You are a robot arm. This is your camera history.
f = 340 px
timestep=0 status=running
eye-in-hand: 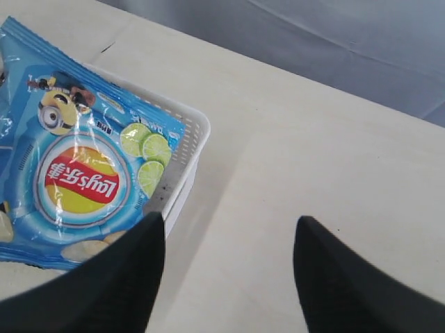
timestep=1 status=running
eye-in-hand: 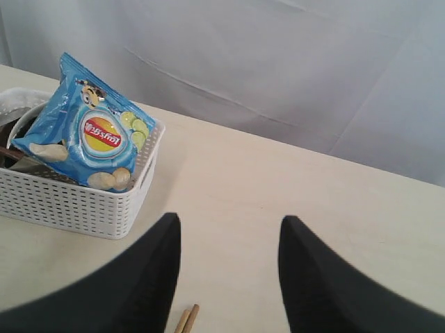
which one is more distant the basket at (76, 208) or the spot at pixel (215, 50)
the spot at pixel (215, 50)
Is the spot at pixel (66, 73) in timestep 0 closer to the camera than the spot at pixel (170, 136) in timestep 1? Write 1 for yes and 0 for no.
1
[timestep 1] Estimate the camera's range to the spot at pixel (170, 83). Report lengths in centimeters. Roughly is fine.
approximately 92 cm
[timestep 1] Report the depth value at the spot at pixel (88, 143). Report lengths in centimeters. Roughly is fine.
approximately 34 cm
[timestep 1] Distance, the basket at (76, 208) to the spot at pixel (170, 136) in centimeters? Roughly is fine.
approximately 24 cm
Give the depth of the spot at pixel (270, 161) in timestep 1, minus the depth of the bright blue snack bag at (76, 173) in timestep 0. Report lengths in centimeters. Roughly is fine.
39 cm
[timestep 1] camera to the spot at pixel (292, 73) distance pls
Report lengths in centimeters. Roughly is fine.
approximately 82 cm
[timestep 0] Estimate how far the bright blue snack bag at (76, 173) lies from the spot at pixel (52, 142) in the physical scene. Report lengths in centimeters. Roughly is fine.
approximately 2 cm
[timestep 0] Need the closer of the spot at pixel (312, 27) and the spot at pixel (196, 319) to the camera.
the spot at pixel (196, 319)
